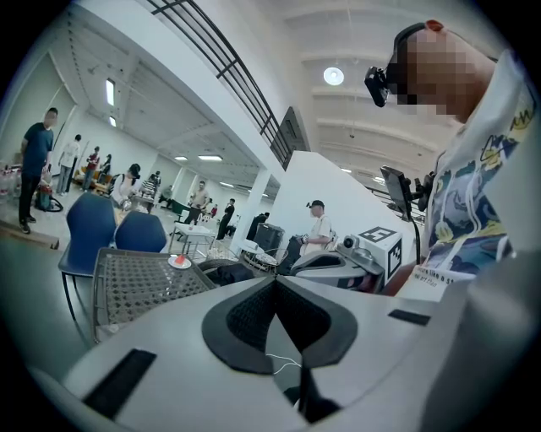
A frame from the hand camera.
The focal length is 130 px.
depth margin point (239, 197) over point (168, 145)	9.2 ft.
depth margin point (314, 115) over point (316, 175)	3.2 ft.
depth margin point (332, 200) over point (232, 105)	4.9 ft.
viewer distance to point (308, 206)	10.9 ft.
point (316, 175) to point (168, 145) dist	17.0 ft.
